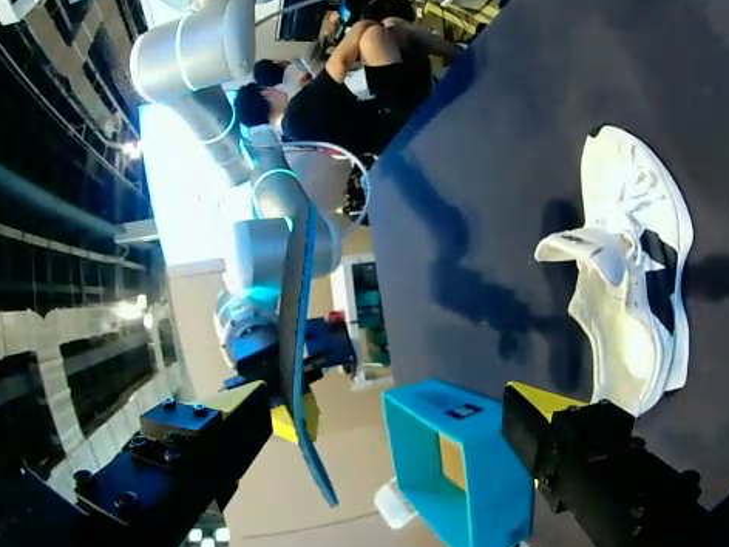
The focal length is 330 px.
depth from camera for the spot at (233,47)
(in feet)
1.1ft
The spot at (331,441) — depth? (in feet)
8.2ft
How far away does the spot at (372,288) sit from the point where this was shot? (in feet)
6.5ft
